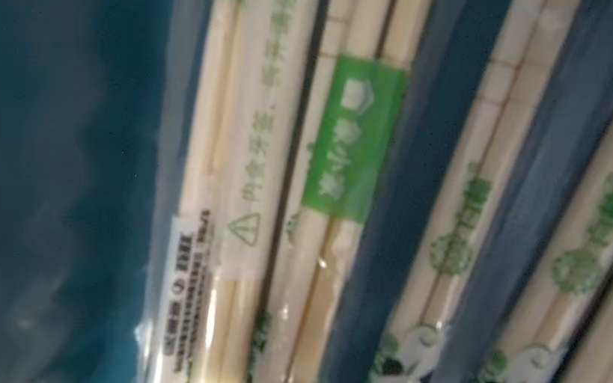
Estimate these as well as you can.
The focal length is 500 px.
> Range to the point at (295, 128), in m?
0.100 meters.
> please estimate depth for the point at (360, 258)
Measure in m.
Estimated at 0.105 meters.
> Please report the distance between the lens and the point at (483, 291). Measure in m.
Estimated at 0.110 meters.
